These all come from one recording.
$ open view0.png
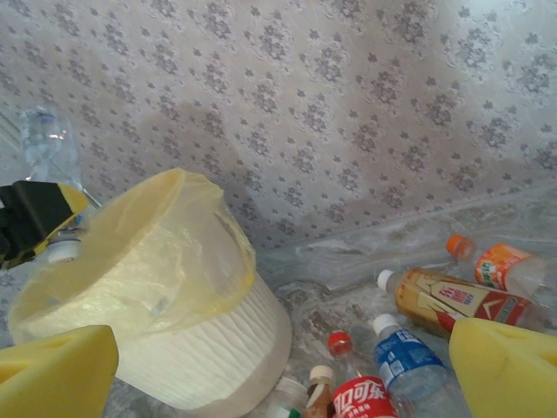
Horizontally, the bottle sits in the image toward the right.
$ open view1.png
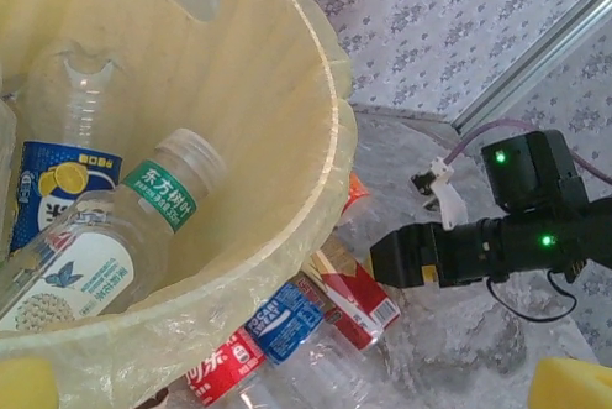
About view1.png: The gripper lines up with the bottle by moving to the left.
